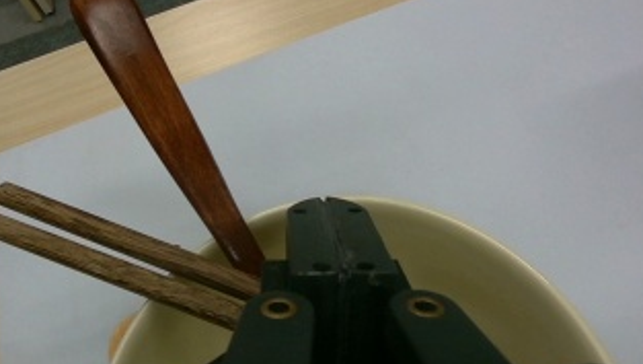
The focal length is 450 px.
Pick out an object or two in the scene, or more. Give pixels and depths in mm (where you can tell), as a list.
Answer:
- bowl (510, 286): 116 mm
- chopsticks (97, 258)
- spoon (161, 112): 117 mm

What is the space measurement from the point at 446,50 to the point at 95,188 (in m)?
0.20

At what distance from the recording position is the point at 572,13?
25.2 centimetres

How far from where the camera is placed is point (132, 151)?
0.752 feet

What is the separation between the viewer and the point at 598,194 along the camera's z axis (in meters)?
0.20

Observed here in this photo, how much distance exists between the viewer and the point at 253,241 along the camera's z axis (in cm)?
11.8

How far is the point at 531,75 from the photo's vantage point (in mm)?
233

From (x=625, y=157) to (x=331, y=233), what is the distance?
173 mm

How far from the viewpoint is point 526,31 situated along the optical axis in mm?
248

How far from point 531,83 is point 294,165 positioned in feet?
0.41

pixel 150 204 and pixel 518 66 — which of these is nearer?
pixel 150 204

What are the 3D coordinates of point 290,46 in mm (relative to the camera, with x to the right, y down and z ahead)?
(-18, -77, 259)

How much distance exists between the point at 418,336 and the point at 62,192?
0.704ft

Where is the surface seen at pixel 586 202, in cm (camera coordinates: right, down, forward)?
(11.1, 0.9, 19.5)

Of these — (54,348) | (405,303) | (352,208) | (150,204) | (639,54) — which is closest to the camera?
(405,303)

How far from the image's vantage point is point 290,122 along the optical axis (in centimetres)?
23.0

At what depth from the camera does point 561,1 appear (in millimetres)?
257

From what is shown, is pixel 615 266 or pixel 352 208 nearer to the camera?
pixel 352 208
